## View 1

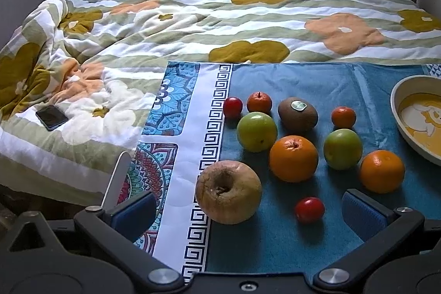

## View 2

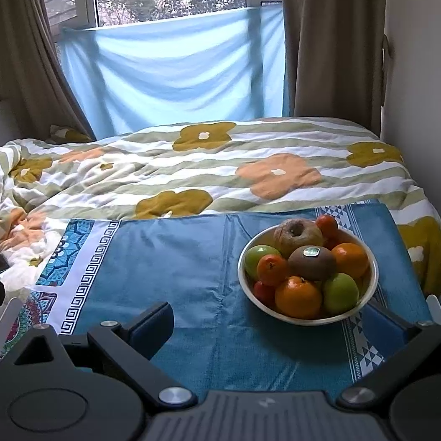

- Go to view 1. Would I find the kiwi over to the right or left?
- Right.
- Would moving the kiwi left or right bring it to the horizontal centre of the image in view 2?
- Left.
